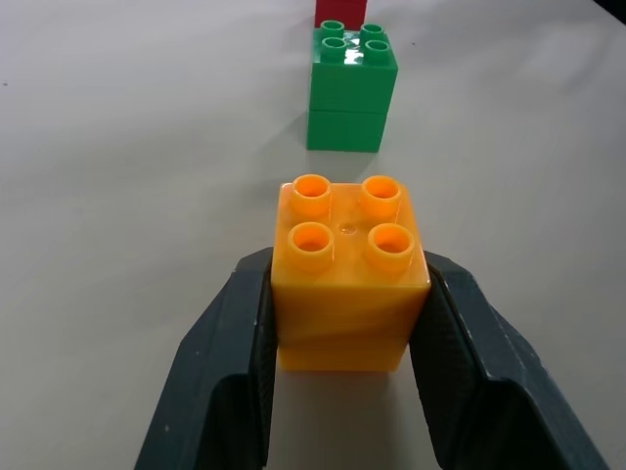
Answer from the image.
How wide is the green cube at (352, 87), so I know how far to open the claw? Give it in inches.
1.2 inches
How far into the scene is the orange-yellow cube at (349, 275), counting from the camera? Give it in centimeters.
7.5 centimeters
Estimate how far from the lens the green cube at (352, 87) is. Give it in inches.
5.7 inches
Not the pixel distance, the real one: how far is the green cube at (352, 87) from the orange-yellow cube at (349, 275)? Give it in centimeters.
9.6 centimeters
